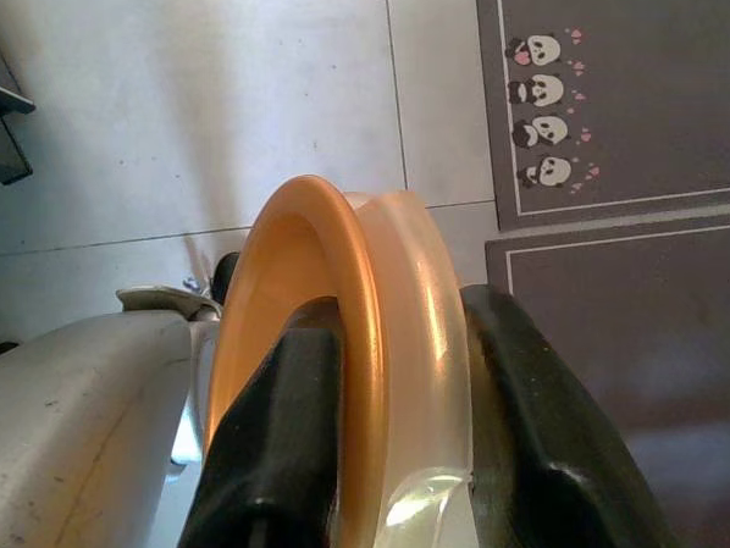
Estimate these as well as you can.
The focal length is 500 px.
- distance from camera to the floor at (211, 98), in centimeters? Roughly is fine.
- approx. 59 cm
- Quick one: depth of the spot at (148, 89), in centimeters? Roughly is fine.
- approx. 58 cm
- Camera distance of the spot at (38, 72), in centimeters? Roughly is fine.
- approx. 56 cm
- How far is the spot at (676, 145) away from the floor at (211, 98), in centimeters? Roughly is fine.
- approx. 59 cm
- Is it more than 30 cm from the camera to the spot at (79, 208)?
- yes
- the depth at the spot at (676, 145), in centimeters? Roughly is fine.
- approx. 63 cm
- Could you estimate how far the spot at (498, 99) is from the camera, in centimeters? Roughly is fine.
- approx. 62 cm
